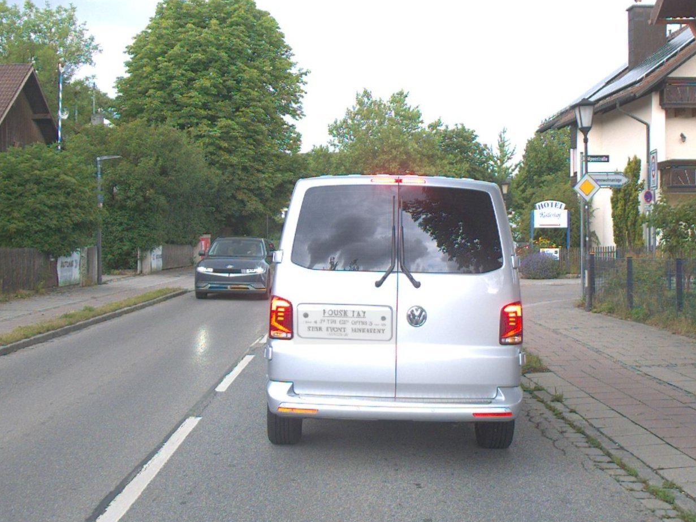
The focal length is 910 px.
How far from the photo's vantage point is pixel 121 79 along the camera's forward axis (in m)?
49.1

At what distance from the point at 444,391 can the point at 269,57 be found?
46.4 meters

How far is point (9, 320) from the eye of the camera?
16.0 metres

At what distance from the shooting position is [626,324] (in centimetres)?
1529

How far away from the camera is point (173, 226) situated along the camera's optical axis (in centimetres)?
3950

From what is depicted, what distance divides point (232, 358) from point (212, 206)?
3564 centimetres

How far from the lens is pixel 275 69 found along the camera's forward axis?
52129mm

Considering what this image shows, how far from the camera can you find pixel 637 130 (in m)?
38.3

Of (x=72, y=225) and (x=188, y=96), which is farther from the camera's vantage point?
(x=188, y=96)

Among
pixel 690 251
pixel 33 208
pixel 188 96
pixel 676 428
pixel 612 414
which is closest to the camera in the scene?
pixel 676 428

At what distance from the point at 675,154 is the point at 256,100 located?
21.6 meters

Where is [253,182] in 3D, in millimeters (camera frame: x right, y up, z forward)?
(-5018, 3939, 48060)

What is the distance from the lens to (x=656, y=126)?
36581 mm

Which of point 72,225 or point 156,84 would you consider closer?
point 72,225

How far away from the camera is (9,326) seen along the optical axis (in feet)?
49.8

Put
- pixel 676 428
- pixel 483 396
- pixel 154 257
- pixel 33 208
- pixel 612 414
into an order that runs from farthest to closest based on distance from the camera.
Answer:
pixel 154 257 > pixel 33 208 > pixel 612 414 > pixel 676 428 > pixel 483 396

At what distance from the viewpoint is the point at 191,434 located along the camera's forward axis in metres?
7.33

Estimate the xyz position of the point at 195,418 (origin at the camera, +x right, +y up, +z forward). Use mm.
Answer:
(-1316, -1297, 7935)

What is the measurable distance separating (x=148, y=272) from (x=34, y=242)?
512 inches

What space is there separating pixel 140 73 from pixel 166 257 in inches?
537

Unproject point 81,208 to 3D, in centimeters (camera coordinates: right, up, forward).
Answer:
(-708, 132, 2426)

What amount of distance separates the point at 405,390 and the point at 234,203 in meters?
42.5
